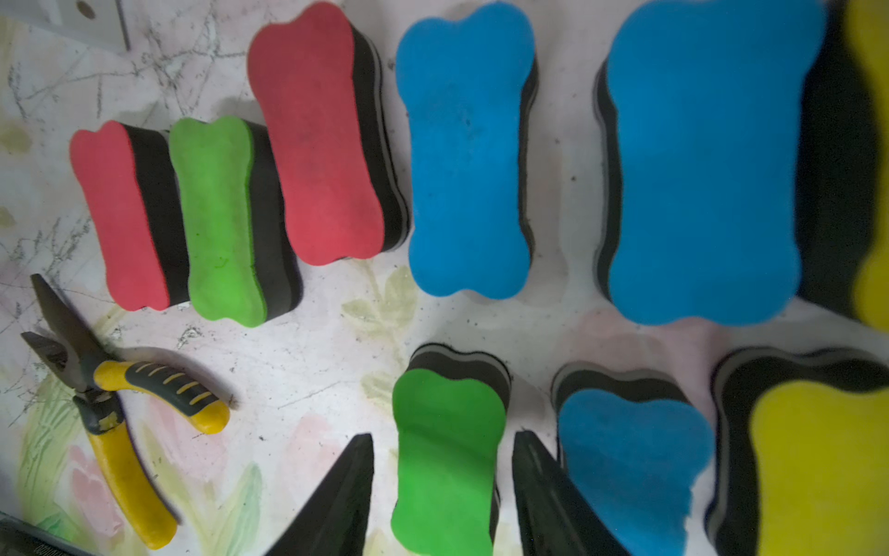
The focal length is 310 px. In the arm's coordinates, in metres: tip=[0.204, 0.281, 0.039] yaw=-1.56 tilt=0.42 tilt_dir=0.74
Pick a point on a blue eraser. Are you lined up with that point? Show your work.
Blue eraser: at (464, 64)
Spot straight below the gripper: (450, 428)
Gap right in the picture ≈ 0.004 m
Gap up in the picture ≈ 0.102 m
Picture right, in the arm's axes = (cos(yaw), sin(yaw)) = (cos(-1.56), sin(-1.56)) = (0.011, -1.000)
Picture up, in the arm's axes = (-sin(yaw), cos(yaw)) = (1.000, 0.011)
Move = gap right × picture right + gap up × picture up = 0.004 × (0.011, -1.000) + 0.102 × (1.000, 0.011) = (0.102, -0.003) m
Target = tip + move = (0.204, 0.281) + (0.102, -0.003) = (0.306, 0.278) m
Distance to move = √(0.102² + (-0.003)²) = 0.102 m
Lined up (within 0.02 m)? 0.102 ≥ 0.02, so no
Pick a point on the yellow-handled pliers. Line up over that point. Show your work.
Yellow-handled pliers: at (72, 354)
Spot straight below the gripper: (450, 428)
Gap right in the picture ≈ -0.218 m
Gap up in the picture ≈ -0.006 m (measured parallel to the ground, though from here the point appears above the landing spot)
Picture right, in the arm's axes = (cos(yaw), sin(yaw)) = (cos(-1.56), sin(-1.56)) = (0.011, -1.000)
Picture up, in the arm's axes = (-sin(yaw), cos(yaw)) = (1.000, 0.011)
Move = gap right × picture right + gap up × picture up = -0.218 × (0.011, -1.000) + (-0.006) × (1.000, 0.011) = (-0.008, 0.218) m
Target = tip + move = (0.204, 0.281) + (-0.008, 0.218) = (0.196, 0.499) m
Distance to move = √((-0.008)² + 0.218²) = 0.218 m
Already lined up (within 0.02 m)? 0.218 ≥ 0.02, so no
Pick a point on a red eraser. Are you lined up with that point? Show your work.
Red eraser: at (313, 62)
Spot straight below the gripper: (450, 428)
Gap right in the picture ≈ -0.042 m
Gap up in the picture ≈ 0.107 m
Picture right, in the arm's axes = (cos(yaw), sin(yaw)) = (cos(-1.56), sin(-1.56)) = (0.011, -1.000)
Picture up, in the arm's axes = (-sin(yaw), cos(yaw)) = (1.000, 0.011)
Move = gap right × picture right + gap up × picture up = -0.042 × (0.011, -1.000) + 0.107 × (1.000, 0.011) = (0.107, 0.043) m
Target = tip + move = (0.204, 0.281) + (0.107, 0.043) = (0.311, 0.324) m
Distance to move = √(0.107² + 0.043²) = 0.115 m
Lined up (within 0.02 m)? 0.115 ≥ 0.02, so no
